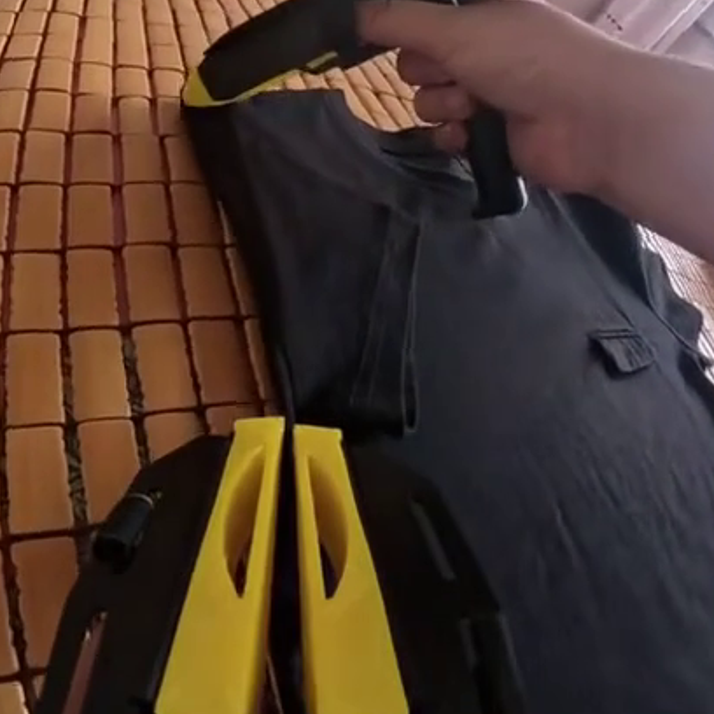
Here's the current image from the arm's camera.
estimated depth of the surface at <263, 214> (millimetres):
226
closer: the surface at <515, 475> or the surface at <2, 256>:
surface at <2, 256>
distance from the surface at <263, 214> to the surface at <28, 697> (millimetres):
213
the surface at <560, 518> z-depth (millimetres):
230
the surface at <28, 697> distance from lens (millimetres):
96
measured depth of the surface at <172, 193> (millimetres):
220
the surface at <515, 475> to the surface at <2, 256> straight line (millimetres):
247
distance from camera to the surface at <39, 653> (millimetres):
104
